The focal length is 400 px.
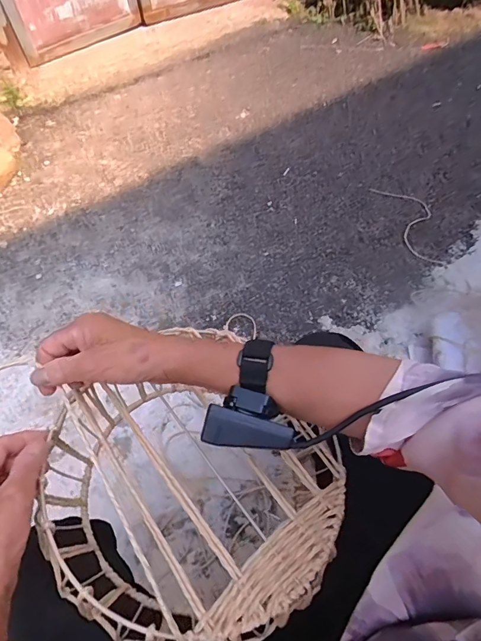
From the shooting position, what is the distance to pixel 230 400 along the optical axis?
1.030 ft

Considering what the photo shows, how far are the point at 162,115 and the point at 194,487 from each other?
59.31 inches

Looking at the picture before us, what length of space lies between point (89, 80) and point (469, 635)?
2225 millimetres

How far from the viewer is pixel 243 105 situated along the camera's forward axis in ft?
5.670

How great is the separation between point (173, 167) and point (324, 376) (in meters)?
1.367

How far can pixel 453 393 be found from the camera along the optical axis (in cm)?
28.1

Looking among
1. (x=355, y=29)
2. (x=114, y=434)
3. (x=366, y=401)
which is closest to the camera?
(x=366, y=401)

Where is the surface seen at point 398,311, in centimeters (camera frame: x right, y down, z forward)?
(46.0, -2.5, 116.1)

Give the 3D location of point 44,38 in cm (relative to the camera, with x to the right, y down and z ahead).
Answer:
(-89.6, -129.2, 182.2)

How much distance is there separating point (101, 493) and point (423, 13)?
8.777 feet

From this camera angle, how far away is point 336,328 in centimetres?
110.0

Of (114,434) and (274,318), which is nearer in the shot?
(114,434)

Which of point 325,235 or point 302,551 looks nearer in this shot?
point 302,551

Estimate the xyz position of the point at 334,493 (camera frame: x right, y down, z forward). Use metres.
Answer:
(0.091, 0.167, 0.385)

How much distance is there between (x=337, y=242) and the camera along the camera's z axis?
1281 mm

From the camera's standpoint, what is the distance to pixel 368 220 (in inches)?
52.86

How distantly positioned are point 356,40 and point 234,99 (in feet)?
2.622

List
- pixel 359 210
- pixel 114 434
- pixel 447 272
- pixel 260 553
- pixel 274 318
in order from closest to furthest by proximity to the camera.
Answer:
1. pixel 260 553
2. pixel 114 434
3. pixel 274 318
4. pixel 447 272
5. pixel 359 210

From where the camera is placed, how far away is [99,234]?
1.309 m

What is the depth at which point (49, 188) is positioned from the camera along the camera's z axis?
56.63 inches

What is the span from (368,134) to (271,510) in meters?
1.404

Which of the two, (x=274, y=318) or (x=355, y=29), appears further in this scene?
(x=355, y=29)

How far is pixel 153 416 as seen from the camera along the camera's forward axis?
95.9cm
